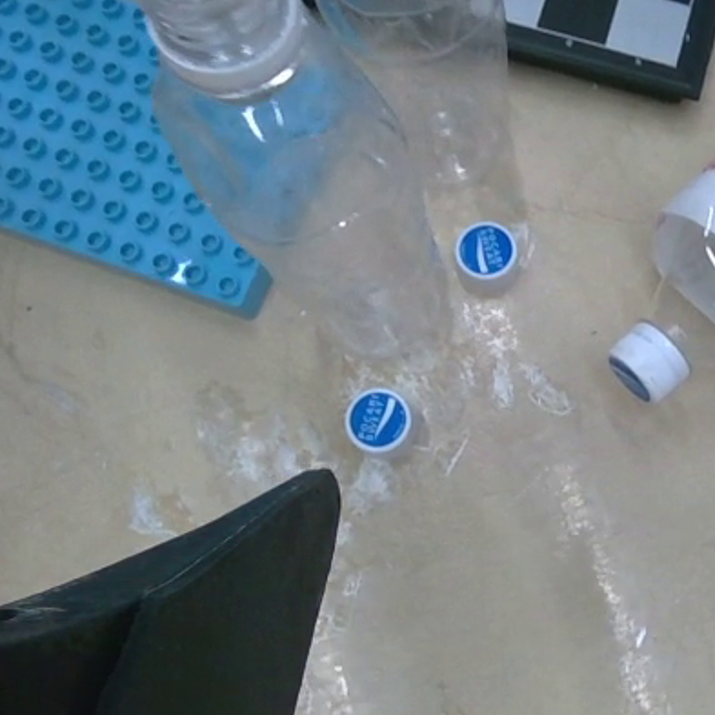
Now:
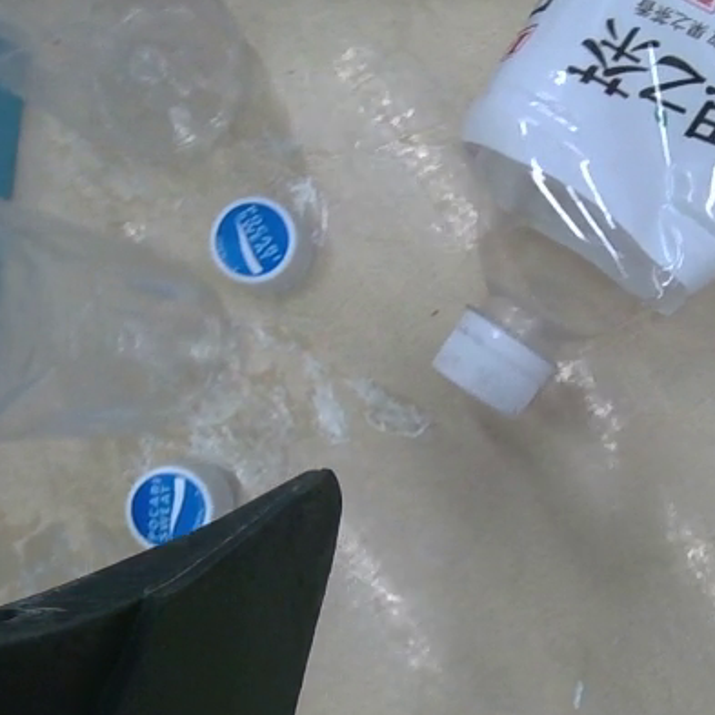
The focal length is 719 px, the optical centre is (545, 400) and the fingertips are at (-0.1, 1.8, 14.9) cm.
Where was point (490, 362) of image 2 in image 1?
[654, 356]
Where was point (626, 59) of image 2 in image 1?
out of view
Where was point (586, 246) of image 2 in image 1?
out of view
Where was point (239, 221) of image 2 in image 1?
[480, 235]
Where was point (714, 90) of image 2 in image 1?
out of view
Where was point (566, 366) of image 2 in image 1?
[681, 390]
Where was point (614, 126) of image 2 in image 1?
out of view
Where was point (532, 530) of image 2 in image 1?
[631, 503]
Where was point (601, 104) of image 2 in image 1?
out of view
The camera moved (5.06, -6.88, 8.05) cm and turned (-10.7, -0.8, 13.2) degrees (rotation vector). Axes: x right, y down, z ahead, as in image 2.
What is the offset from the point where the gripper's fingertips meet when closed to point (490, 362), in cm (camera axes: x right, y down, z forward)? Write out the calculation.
Same point in image 1: (654, 356)
Lens distortion: small
Without the rotation = (654, 356) rotated by (10.7, 0.8, -13.2) degrees = (639, 193)
Shift in y = 193 - 362 = -169 px
Pixels from centre = 193 - 400 = -207 px
Depth = (focal length * move down - pixels from centre * move ahead) / shift = (719 * (-6.88) - (-207) * 8.05) / (-169) = (-4946.72 - (-1666.35)) / (-169) = -3280.37 / (-169) = 19.4 cm
Right of the camera = (x - centre x) * depth / focal length = (490 - 545) * 19.4 / 719 = -1.5 cm
Down from the camera = (y - centre y) * depth / focal length = (362 - 400) * 19.4 / 719 = -1.0 cm
Offset = (right, down, depth) - fingertips = (-1.5, -1.0, 19.4) - (-0.1, 1.8, 14.9) = (-1.4, -2.8, 4.5) cm
Between the fingers? no
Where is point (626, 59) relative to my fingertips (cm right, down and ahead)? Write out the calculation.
Same point in image 1: out of view, so can't triangulate
Estimated depth: about 17.6 cm
Right of the camera = (x - centre x) * depth / focal length = (626 - 545) * 17.6 / 719 = 2.0 cm
Down from the camera = (y - centre y) * depth / focal length = (59 - 400) * 17.6 / 719 = -8.3 cm
Offset = (right, down, depth) - fingertips = (2.0, -8.3, 17.6) - (-0.1, 1.8, 14.9) = (2.1, -10.1, 2.7) cm
Between the fingers? no
